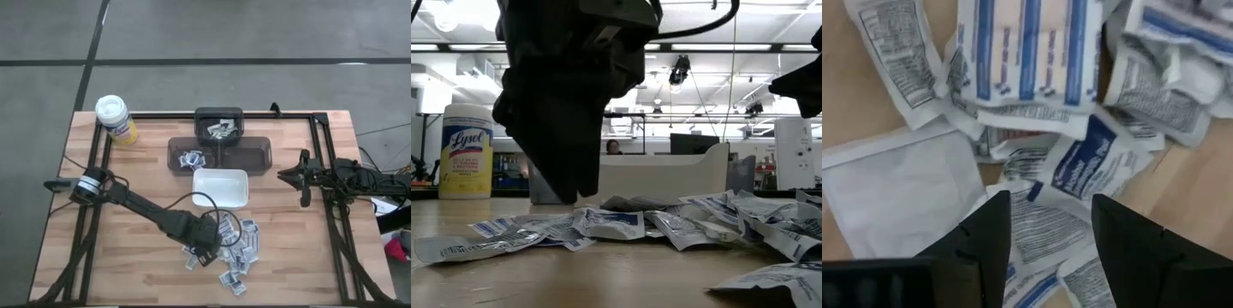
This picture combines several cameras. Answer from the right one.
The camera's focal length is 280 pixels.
Q: Of the spot at pixel x=1130, y=267 and the spot at pixel x=1059, y=23, which lies nearer to the camera?
A: the spot at pixel x=1130, y=267
Q: Checking: how far is the blue-printed packet at x=1083, y=167 from my camera right now? Report lengths in centimeters. Roughly is fine.
A: 13 cm
Q: Give the depth of the spot at pixel x=934, y=129 relative to the camera. Report lengths in centimeters. Roughly is fine.
A: 12 cm
Q: How much is the distance from the spot at pixel x=1130, y=267 to the blue-printed packet at x=1083, y=167? Report lengths in centimeters. Roughly is fine.
A: 6 cm
